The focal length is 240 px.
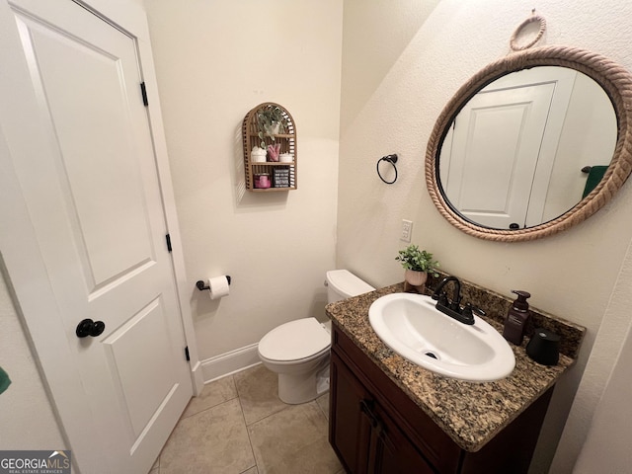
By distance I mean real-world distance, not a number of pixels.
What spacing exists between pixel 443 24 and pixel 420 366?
1.33 m

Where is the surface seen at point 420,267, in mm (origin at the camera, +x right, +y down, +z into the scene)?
(491, 142, 1134)

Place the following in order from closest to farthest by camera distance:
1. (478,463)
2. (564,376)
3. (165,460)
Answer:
(478,463), (564,376), (165,460)

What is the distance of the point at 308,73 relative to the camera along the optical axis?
154 centimetres

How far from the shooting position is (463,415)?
1.88 ft

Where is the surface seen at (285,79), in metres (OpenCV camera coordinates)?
(-0.19, -0.98, 1.49)

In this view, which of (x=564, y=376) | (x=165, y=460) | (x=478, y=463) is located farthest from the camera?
(x=165, y=460)

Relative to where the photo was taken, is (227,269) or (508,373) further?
(227,269)

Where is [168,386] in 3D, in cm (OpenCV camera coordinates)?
(-82, 83, 133)

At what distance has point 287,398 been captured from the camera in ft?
5.07

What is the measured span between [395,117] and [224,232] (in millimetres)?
1197

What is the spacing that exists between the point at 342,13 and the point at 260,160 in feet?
3.66

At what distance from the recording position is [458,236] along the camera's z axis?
1.07m

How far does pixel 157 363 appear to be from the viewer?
4.03 feet

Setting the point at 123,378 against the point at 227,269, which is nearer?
the point at 123,378

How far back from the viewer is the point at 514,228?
2.91 feet

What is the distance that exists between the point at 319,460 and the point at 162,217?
58.8 inches

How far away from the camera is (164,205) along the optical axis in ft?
4.04

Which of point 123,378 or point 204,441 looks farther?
point 204,441

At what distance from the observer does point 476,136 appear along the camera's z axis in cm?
97

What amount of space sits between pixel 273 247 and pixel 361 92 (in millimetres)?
1154

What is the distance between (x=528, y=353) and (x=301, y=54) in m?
1.84

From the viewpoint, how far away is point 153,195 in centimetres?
116
